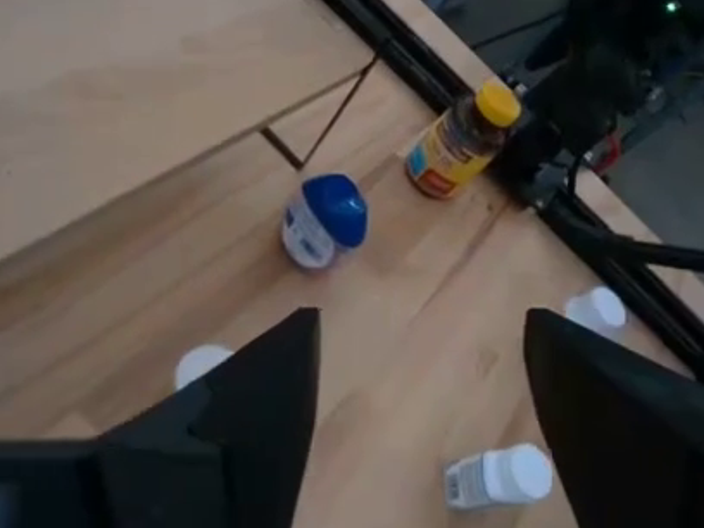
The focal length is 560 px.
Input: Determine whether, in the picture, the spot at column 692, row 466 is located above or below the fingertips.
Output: The spot at column 692, row 466 appears below the fingertips in the picture.
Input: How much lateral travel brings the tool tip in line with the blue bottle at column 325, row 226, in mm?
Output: About 53 mm to the left, I think.
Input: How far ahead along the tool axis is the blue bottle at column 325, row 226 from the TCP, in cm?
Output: 33.2 cm more.
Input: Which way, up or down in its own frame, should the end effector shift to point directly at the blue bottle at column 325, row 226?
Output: The gripper should go down.
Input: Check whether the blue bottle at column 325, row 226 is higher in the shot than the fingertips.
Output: Yes.
